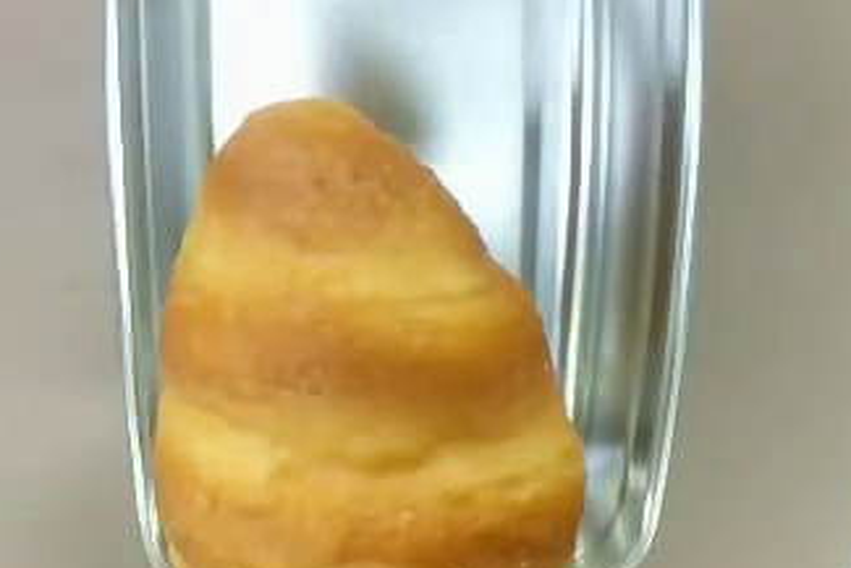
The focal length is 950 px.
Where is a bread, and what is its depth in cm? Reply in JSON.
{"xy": [365, 472], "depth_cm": 10.1}
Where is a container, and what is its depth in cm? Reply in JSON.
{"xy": [661, 208], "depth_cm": 20.8}
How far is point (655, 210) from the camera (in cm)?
21.2
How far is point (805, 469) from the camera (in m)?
0.285
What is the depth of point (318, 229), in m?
0.103
